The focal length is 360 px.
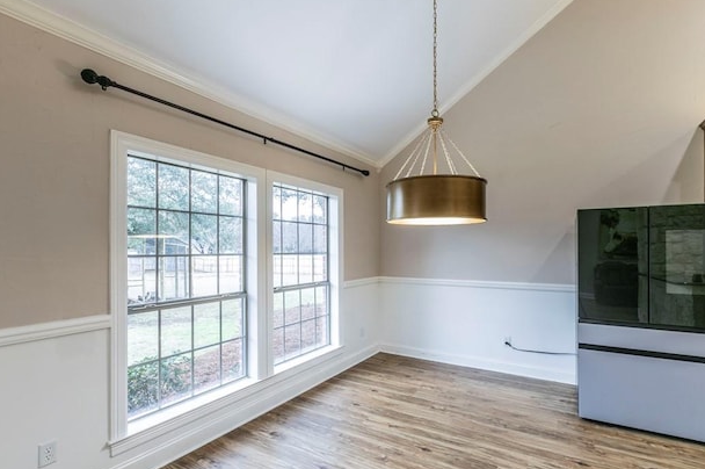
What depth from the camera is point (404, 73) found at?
360cm

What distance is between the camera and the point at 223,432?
2778mm

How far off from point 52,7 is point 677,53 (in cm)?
484

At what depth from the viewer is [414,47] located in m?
3.35

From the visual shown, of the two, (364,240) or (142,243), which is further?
(364,240)

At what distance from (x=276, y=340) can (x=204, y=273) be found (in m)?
1.07

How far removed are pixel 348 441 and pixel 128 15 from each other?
314 cm

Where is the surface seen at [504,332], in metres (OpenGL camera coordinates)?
(1.77, -1.14, -4.07)

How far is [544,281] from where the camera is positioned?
3.86 m

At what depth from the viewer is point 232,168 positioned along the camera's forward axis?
2.89 meters

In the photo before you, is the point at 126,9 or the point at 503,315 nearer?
the point at 126,9

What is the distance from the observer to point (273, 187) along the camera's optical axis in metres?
3.30

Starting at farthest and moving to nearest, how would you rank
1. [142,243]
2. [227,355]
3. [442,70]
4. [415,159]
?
[415,159]
[442,70]
[227,355]
[142,243]

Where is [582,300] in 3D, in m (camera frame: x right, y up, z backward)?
(1.98, -0.57, -3.02)

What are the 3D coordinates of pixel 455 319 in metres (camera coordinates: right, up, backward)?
(1.28, -1.06, -4.38)

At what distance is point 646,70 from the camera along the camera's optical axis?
3404mm

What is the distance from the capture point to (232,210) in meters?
3.07

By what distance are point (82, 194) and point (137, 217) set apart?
1.21 ft

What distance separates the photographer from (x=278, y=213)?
3.52m

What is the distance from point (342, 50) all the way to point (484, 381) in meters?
3.57

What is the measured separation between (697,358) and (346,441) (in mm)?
2686

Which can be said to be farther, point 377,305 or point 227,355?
point 377,305

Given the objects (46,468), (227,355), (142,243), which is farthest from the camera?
(227,355)
